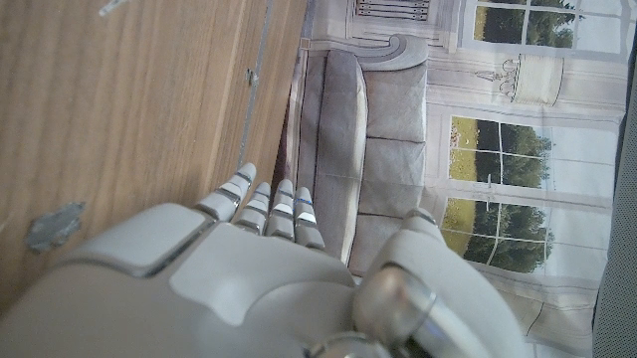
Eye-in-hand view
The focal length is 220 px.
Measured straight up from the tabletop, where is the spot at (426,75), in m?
Approx. 0.340 metres.

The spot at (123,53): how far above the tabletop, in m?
Approx. 0.000 metres.

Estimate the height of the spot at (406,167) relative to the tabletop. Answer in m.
Approx. 0.326 metres.

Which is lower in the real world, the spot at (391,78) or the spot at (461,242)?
The spot at (391,78).

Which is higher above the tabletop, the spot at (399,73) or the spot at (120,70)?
The spot at (399,73).

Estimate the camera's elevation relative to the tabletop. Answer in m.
Approx. 0.109 metres.

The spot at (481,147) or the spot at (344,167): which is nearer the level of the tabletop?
The spot at (344,167).

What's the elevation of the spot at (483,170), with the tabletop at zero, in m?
Approx. 0.515 metres.

